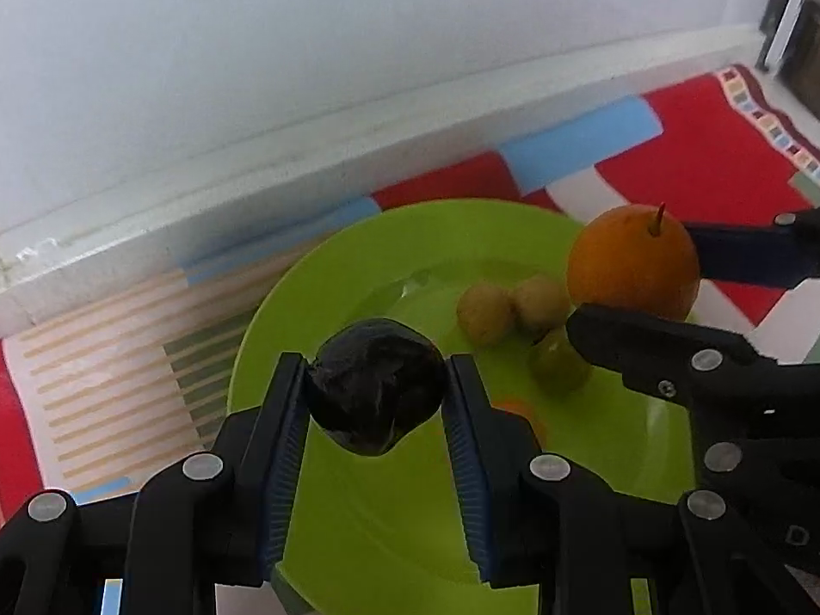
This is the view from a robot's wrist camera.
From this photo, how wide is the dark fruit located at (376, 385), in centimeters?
Just about 2.9 centimeters.
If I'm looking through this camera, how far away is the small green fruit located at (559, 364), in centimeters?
I'd say 20.6 centimeters.
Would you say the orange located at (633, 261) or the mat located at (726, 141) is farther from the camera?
The farther one is the mat.
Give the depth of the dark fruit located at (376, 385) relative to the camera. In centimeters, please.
Around 9.7 centimeters.
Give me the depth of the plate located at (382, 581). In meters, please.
About 0.156 meters.
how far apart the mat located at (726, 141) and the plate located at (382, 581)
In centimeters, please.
Looks like 40.7 centimeters.
